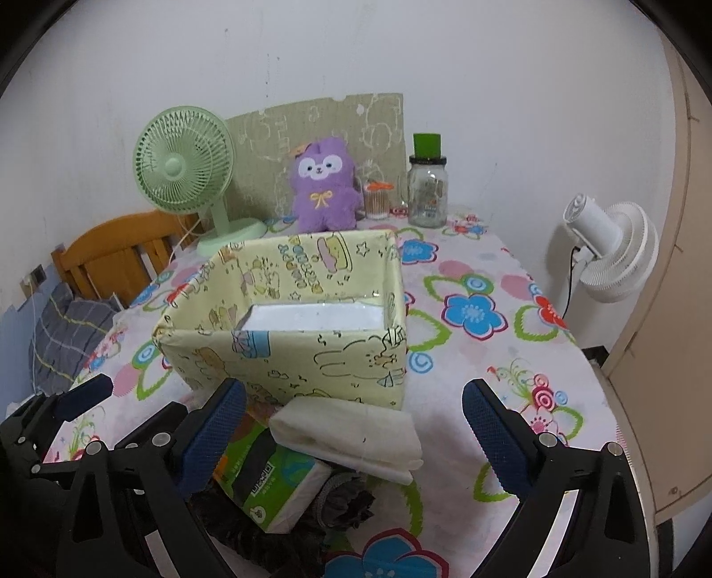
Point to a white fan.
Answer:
[612, 251]

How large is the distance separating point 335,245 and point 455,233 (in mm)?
300

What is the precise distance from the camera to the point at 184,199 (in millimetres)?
405

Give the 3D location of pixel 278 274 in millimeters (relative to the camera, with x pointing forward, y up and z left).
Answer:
(301, 34, 85)

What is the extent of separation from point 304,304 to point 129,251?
2.589 ft

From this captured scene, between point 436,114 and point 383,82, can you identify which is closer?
point 383,82

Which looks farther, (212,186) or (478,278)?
(212,186)

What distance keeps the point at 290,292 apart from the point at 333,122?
1.433 ft

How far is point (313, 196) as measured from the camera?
0.493m

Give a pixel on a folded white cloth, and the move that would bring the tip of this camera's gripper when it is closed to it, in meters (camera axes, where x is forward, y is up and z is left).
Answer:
(352, 436), offset (0.011, -0.037, 0.002)

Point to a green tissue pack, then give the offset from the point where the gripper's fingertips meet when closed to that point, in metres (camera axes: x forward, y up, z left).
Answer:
[272, 485], offset (-0.009, -0.061, 0.045)

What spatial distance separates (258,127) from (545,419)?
721mm

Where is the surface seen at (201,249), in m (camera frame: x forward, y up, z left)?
(0.525, 0.120, 0.332)

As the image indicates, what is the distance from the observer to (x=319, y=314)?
308 millimetres

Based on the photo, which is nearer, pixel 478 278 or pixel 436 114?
pixel 478 278

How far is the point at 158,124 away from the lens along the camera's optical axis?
0.306 meters

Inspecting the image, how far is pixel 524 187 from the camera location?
557 millimetres

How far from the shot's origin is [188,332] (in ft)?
0.551

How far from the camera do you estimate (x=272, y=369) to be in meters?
0.179

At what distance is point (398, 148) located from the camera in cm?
54.0
